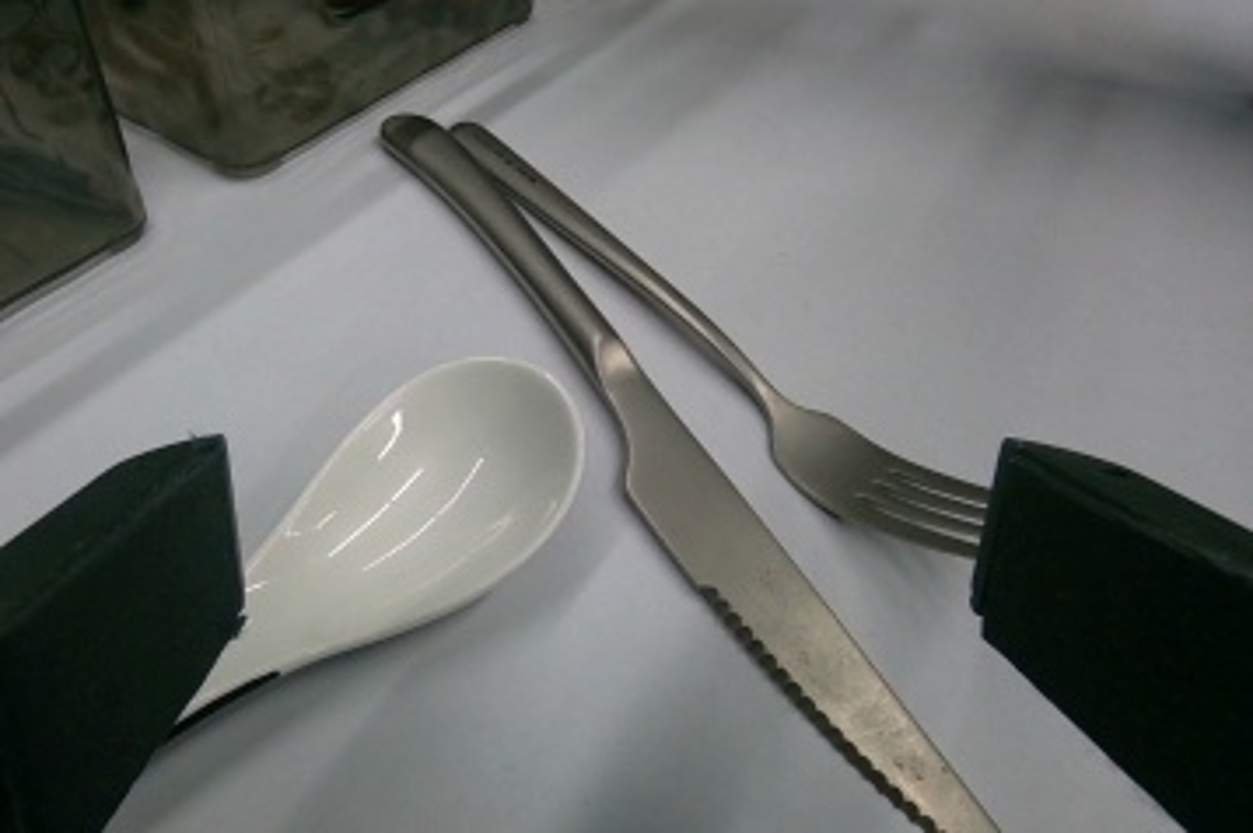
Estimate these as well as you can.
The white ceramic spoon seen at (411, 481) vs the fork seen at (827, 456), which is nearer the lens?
the white ceramic spoon
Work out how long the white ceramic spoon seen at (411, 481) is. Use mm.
about 80 millimeters
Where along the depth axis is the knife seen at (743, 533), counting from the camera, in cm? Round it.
about 15 centimeters
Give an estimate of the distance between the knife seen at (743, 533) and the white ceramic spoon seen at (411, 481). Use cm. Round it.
about 7 centimeters
